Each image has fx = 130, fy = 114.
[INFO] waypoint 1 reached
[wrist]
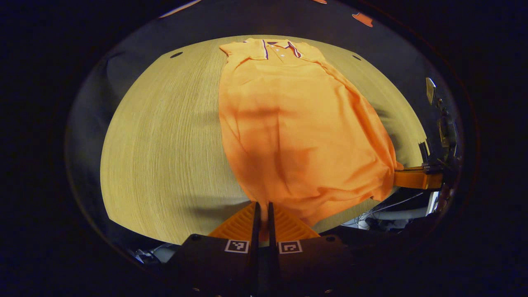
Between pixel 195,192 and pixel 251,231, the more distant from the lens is pixel 195,192.
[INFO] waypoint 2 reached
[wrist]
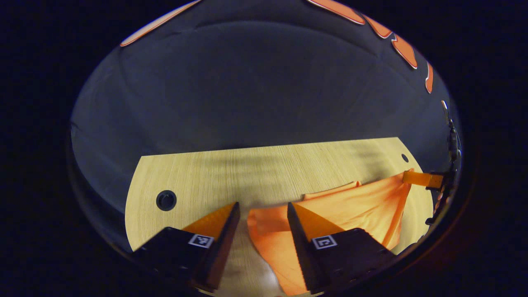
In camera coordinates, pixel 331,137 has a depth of 35.5 cm.
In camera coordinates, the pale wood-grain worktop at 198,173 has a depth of 28.2 cm.
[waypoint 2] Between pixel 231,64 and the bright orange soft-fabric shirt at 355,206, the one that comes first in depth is pixel 231,64.
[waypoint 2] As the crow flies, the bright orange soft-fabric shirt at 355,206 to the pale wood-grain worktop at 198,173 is 37.2 cm.
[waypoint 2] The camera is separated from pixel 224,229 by 8.8 cm.
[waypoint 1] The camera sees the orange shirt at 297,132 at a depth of 17.3 cm.
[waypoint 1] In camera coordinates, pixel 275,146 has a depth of 16.5 cm.
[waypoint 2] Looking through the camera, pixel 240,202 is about 24.1 cm away.
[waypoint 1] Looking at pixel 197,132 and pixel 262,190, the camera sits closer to pixel 262,190.
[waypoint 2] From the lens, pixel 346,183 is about 27.3 cm away.
